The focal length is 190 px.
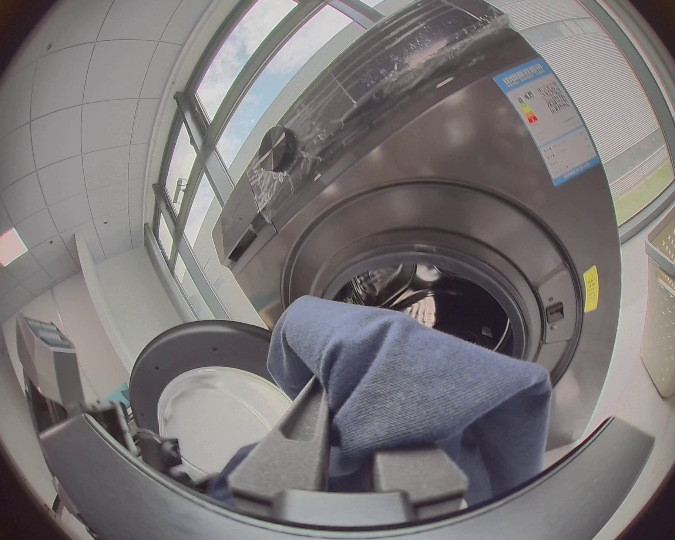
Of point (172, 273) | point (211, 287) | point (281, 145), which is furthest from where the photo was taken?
point (172, 273)

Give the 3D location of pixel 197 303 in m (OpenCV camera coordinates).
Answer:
(-2.233, 0.543, 2.649)

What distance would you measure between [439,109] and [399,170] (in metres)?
0.07

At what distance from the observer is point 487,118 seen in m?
0.11

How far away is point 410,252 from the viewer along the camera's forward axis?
0.20 m

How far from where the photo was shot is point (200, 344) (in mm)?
281

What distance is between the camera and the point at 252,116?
1.05 meters

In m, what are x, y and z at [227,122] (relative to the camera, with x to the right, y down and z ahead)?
(-0.894, -1.179, 1.179)

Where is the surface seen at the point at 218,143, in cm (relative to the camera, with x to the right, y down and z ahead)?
(-102.9, -108.1, 130.7)

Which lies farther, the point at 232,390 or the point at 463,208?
the point at 232,390

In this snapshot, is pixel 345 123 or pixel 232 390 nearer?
pixel 345 123

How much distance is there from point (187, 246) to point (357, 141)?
2.90m

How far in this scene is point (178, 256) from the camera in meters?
2.47

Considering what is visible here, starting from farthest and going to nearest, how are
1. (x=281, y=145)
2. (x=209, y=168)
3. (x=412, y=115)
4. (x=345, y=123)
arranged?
(x=209, y=168), (x=281, y=145), (x=345, y=123), (x=412, y=115)

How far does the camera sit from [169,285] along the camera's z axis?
2796mm

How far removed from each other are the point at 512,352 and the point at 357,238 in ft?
0.89

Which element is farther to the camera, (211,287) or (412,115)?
(211,287)

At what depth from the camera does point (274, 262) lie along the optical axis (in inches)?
12.16

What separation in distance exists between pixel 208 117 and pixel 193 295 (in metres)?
2.52

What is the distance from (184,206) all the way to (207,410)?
2.48 m

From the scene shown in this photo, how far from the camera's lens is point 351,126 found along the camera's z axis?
160 millimetres

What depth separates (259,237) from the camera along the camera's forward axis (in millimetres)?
298

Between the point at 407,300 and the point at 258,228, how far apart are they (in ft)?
1.47
